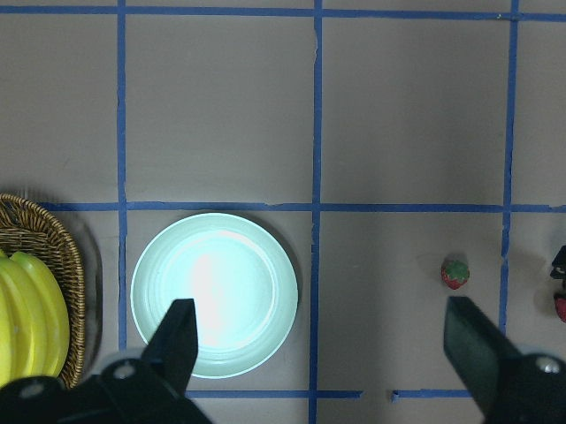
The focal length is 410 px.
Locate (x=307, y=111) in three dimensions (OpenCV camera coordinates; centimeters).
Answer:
(2.1, -12.1, 50.8)

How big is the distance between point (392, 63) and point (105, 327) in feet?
1.58

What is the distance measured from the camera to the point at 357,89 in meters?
0.51

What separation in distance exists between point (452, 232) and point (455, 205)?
3.4 centimetres

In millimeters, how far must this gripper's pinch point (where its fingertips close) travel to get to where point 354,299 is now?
374

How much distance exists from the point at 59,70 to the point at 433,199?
0.48 metres

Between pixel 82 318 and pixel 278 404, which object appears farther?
pixel 278 404

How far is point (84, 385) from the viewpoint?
105 millimetres

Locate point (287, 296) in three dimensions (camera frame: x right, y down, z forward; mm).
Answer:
(-3, 105, 503)

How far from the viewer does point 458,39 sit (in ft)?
1.66

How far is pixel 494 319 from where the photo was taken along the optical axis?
525mm

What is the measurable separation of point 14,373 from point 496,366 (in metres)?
0.47

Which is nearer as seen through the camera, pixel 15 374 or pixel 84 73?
pixel 15 374

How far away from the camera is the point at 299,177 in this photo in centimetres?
51.1

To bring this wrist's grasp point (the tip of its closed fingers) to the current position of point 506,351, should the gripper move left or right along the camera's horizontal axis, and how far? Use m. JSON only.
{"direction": "right", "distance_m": 0.047}

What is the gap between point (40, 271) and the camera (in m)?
0.47

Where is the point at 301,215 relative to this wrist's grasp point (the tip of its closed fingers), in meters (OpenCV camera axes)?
(0.002, -0.032, 0.354)

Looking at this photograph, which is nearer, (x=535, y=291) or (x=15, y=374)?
(x=15, y=374)

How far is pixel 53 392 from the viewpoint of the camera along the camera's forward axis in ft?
0.31

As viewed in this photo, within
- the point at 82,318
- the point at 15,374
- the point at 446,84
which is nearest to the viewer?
the point at 15,374

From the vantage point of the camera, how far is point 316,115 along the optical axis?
508 millimetres

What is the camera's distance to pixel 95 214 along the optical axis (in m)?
0.51

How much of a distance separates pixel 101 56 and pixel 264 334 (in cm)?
39.3

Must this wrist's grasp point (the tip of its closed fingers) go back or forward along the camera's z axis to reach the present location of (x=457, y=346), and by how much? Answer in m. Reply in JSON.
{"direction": "back", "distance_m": 0.023}

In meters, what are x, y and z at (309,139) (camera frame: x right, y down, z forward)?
(0.023, -0.088, 0.509)

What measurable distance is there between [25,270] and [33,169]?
0.413ft

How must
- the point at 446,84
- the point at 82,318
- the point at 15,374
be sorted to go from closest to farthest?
the point at 15,374 < the point at 82,318 < the point at 446,84
